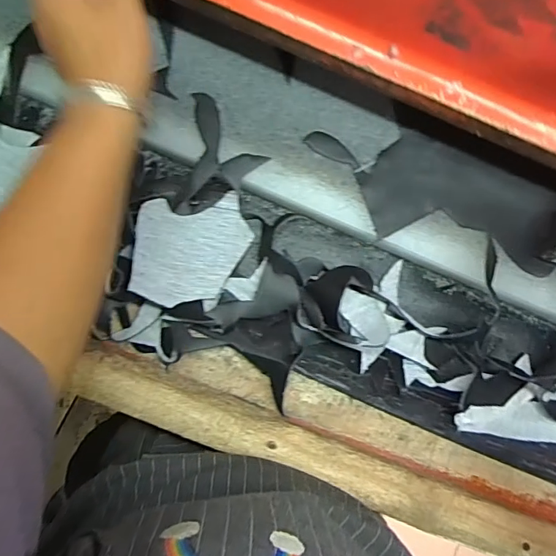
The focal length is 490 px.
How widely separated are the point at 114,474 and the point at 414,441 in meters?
0.266

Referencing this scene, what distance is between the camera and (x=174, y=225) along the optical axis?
1.497 feet

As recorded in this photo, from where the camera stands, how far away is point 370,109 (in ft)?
1.511

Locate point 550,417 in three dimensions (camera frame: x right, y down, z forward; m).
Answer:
(0.257, 0.132, 0.460)

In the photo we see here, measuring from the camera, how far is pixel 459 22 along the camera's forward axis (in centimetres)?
33.3

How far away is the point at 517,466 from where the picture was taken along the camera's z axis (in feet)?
1.476

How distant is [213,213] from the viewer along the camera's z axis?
46.8 cm

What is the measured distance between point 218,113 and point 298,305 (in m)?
0.193

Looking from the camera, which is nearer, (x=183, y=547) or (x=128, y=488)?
(x=183, y=547)

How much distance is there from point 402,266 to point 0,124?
41.3 centimetres

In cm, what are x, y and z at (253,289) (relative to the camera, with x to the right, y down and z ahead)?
(-2.3, 1.1, 45.9)

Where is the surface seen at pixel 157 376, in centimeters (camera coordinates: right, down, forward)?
(-10.6, 8.7, 43.0)

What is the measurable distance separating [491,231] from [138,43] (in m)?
0.340

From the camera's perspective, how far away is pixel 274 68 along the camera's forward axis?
1.511ft

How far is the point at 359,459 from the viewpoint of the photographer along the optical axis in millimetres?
422

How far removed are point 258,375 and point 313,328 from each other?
67 millimetres

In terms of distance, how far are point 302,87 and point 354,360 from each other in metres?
0.262

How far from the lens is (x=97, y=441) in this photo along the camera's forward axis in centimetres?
50.1

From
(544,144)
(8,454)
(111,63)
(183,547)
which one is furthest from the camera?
(544,144)

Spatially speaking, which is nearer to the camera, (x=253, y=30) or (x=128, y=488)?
(x=128, y=488)

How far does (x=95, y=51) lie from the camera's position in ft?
0.956

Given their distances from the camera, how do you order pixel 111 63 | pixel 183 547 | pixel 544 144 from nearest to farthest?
pixel 183 547
pixel 111 63
pixel 544 144

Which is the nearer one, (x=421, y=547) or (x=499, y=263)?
(x=499, y=263)
